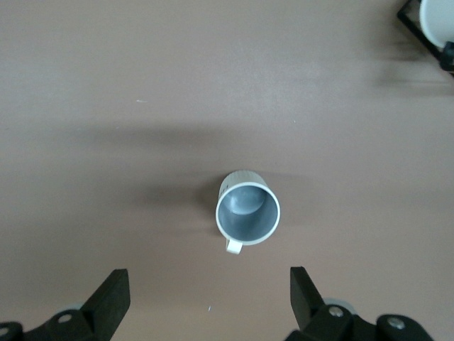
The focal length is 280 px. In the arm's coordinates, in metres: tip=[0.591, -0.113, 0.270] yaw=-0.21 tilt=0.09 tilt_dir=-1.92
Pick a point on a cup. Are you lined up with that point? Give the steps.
Cup: pixel (248, 209)
Going straight down, the gripper lands at: (222, 173)
Offset right in the image ~ 0.041 m
Offset up in the image ~ -0.060 m
Image right, in the arm's axes = (cos(yaw), sin(yaw)) = (cos(-0.21), sin(-0.21)) = (0.978, -0.208)
Image up, in the arm's axes = (-sin(yaw), cos(yaw)) = (0.208, 0.978)
Move = offset right * image right + offset up * image up = 0.041 * (0.978, -0.208) + (-0.060) * (0.208, 0.978) = (0.028, -0.067) m
Goal = tip + move = (0.591, -0.113) + (0.028, -0.067) = (0.619, -0.180) m
Length of the move = sqrt(0.028**2 + (-0.067)**2) = 0.073 m
Lined up (within 0.02 m)? 0.073 >= 0.02, so no
